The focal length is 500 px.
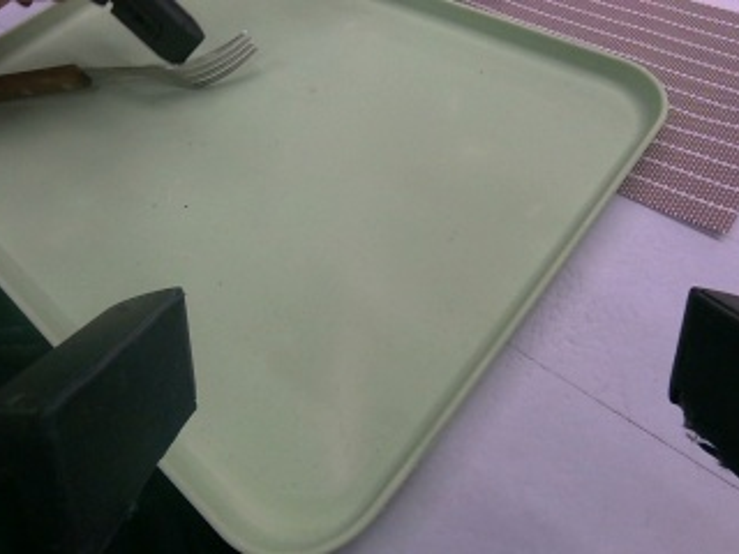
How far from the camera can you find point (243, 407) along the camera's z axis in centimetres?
19.0

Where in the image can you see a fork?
(197, 63)

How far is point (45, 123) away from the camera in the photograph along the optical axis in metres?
0.30

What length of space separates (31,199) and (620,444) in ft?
0.97

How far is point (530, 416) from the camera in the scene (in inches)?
6.89

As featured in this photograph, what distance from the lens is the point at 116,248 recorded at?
24.1cm

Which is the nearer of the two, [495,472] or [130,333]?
[130,333]

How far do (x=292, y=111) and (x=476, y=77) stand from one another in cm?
10.0

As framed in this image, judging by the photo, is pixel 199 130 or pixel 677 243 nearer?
pixel 677 243

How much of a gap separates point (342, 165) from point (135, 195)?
10.7cm

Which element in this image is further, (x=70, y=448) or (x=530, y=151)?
(x=530, y=151)

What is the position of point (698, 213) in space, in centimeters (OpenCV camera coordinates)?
(13.8, -2.7, 20.5)

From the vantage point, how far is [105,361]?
0.07 m

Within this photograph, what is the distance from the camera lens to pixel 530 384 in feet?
0.59

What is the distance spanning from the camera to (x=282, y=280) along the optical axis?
217mm

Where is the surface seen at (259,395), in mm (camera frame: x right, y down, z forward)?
(-41, 45, 191)

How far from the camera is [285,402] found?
188 mm

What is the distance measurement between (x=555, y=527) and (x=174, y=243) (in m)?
0.20
